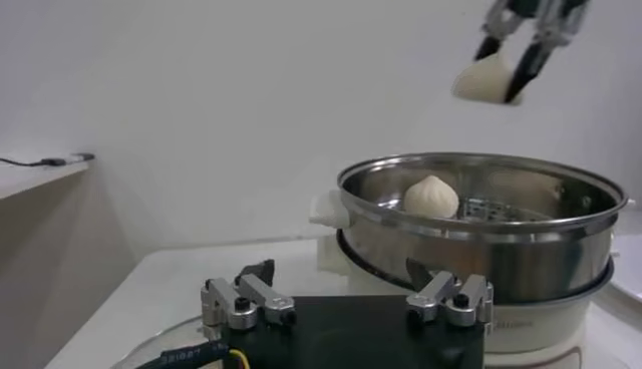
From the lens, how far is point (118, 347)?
1.474 feet

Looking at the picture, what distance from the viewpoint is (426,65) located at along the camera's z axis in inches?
26.31

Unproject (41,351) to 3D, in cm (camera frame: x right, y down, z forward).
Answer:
(-68.0, 39.3, 78.6)

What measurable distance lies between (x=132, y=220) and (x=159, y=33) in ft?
1.275

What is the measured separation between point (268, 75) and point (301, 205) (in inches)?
11.00

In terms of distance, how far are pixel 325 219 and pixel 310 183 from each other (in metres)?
0.364

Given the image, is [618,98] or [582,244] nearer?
[582,244]

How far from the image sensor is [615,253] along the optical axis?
587 millimetres

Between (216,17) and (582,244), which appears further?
(216,17)

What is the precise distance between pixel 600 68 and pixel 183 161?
0.907 metres

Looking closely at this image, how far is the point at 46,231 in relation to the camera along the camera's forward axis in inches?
27.76

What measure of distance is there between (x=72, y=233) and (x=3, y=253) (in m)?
0.154

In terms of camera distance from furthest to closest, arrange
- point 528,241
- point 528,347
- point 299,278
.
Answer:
point 299,278
point 528,347
point 528,241

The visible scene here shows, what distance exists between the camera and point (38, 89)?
2.057 ft

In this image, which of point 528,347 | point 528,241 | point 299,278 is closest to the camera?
point 528,241

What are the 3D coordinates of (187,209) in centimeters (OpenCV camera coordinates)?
(-29.9, 4.7, 71.7)

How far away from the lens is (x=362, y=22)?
0.635 m

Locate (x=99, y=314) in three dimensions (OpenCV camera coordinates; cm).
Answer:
(-35.9, 20.2, 52.1)

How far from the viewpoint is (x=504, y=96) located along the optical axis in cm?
34.7

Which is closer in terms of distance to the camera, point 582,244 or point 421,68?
point 582,244

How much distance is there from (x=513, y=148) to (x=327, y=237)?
21.16 inches

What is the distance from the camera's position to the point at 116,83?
635 millimetres

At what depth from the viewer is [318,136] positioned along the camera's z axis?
2.276 feet
